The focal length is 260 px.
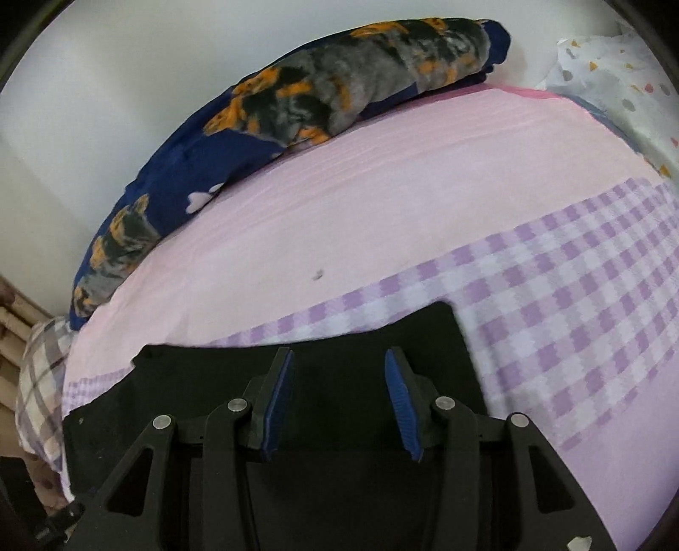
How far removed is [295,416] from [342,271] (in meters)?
0.100

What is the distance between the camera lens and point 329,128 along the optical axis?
29.1 centimetres

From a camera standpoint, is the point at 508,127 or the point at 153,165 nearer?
the point at 508,127

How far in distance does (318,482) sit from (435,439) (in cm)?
7.7

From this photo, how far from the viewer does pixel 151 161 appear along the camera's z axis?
0.293 m

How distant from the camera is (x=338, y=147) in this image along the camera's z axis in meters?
0.284

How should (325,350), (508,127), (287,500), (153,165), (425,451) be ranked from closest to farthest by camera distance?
(425,451) < (287,500) < (325,350) < (508,127) < (153,165)

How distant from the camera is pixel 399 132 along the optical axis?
0.255 metres

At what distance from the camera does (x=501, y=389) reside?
0.340ft

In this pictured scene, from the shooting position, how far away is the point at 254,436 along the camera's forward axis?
0.217 feet

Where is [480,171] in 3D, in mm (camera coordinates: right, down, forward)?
(119, -97, 179)

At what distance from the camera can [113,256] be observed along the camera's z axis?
34.2 cm

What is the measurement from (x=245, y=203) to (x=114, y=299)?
0.355m

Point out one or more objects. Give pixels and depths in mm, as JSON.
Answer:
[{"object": "navy blanket", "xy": [297, 110], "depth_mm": 261}, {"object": "bed", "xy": [382, 204], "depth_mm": 201}]

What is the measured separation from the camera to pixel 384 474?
9.8 cm

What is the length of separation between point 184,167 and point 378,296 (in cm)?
31.1

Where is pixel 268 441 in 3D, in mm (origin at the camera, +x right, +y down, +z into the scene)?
(-20, 45, 66)

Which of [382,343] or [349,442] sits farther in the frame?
[382,343]
